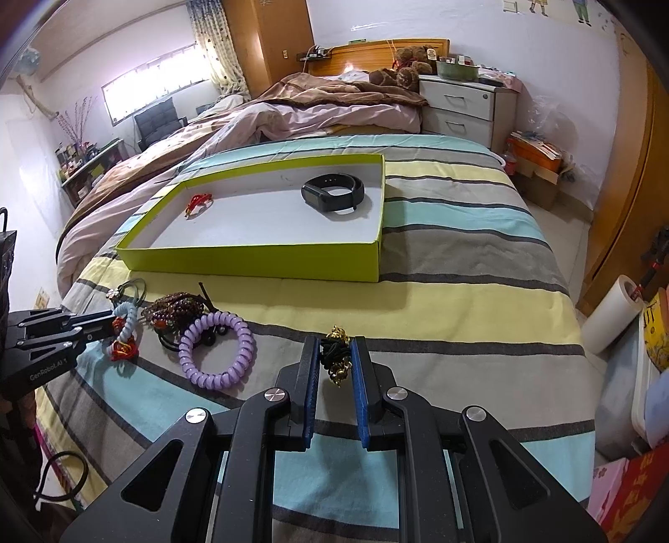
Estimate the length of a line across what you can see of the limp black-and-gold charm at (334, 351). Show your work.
Real size ≈ 2.9 cm
Edge pixels: (334, 326), (336, 385)
Size in pixels = √((336 − 334)² + (385 − 326)²) = 59 px
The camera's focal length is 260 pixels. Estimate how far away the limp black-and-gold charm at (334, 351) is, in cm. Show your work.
Distance = focal length × real size ÷ size in pixels = 260 × 2.9 ÷ 59 = 12.8 cm
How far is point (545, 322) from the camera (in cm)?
12.4
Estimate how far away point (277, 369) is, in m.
0.139
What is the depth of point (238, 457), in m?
0.052
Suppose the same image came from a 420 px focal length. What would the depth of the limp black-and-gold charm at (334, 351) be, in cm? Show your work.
Distance = focal length × real size ÷ size in pixels = 420 × 2.9 ÷ 59 = 20.6 cm
